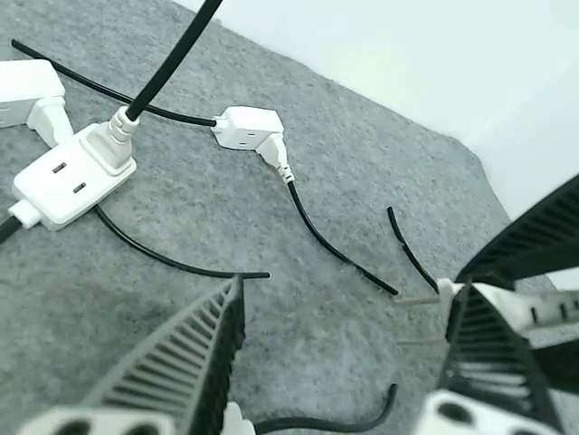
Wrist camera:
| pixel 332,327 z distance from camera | 27 cm |
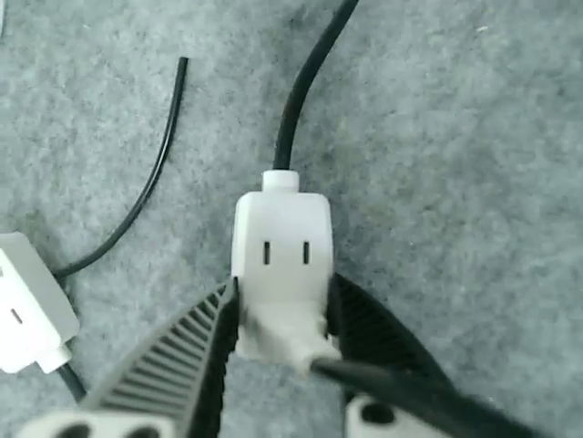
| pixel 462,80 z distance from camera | 13 cm |
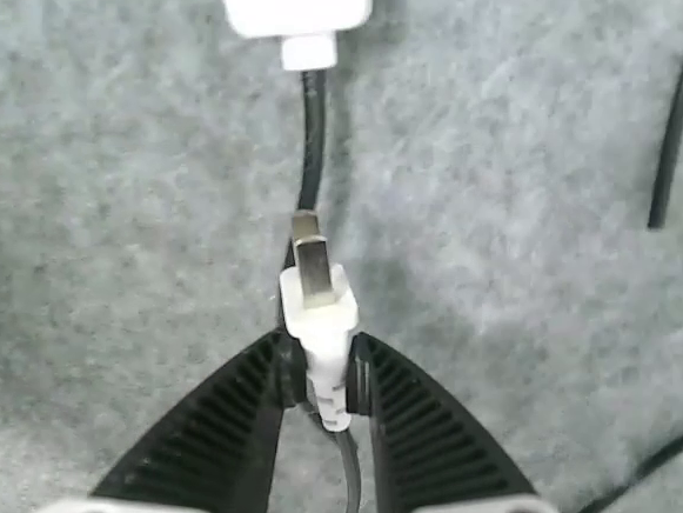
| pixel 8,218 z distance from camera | 16 cm |
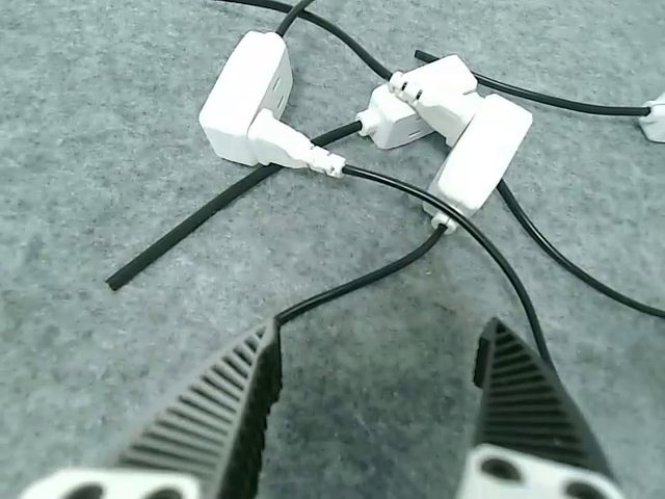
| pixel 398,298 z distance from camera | 19 cm |
